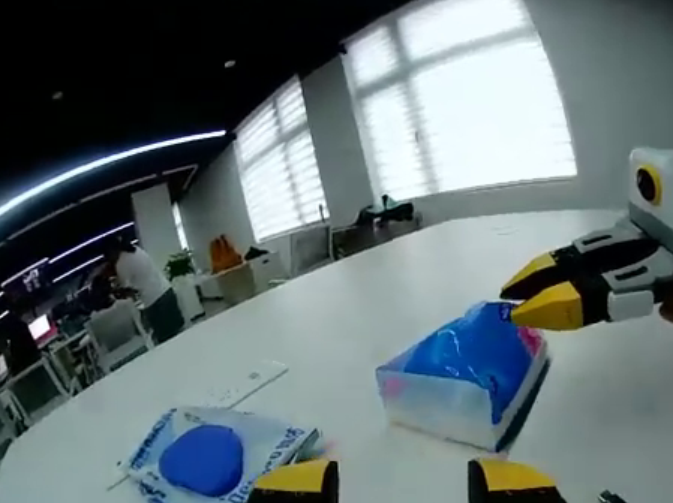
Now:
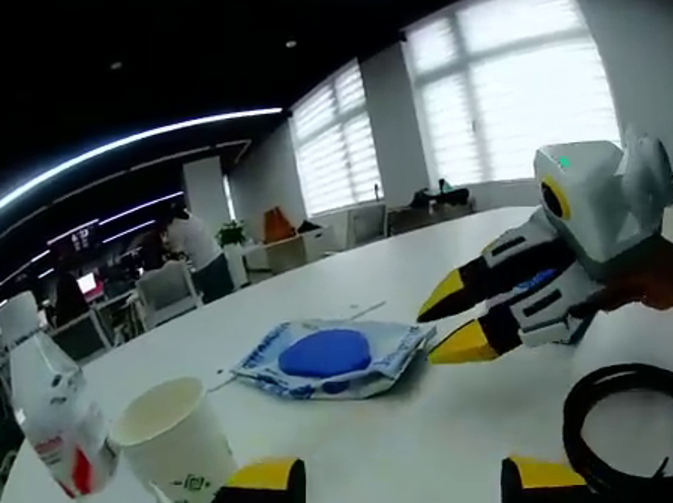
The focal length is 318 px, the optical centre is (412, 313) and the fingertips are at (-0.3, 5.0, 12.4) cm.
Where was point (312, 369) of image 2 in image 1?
[187, 479]
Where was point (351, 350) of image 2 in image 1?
[225, 455]
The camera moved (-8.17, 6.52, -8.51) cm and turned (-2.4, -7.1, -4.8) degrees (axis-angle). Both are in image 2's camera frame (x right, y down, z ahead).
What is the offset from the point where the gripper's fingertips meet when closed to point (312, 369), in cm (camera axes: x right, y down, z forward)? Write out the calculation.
Match in image 1: (187, 479)
Lens distortion: too large to triangulate
Depth ≈ 30.8 cm
Right of the camera ≈ -10.1 cm
Down from the camera ≈ 5.6 cm
Offset = (right, down, depth) - fingertips = (-10.1, 5.6, 30.8) - (-0.3, 5.0, 12.4) = (-9.8, 0.6, 18.4) cm
Between the fingers? no
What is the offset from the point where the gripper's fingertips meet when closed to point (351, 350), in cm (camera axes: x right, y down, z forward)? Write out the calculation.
Match in image 1: (225, 455)
Lens distortion: too large to triangulate
Depth ≈ 32.5 cm
Right of the camera = (x - centre x) × depth / focal length = (351 - 412) × 32.5 / 318 = -6.2 cm
Down from the camera = (y - centre y) × depth / focal length = (350 - 313) × 32.5 / 318 = 3.8 cm
Offset = (right, down, depth) - fingertips = (-6.2, 3.8, 32.5) - (-0.3, 5.0, 12.4) = (-5.9, -1.2, 20.1) cm
Between the fingers? no
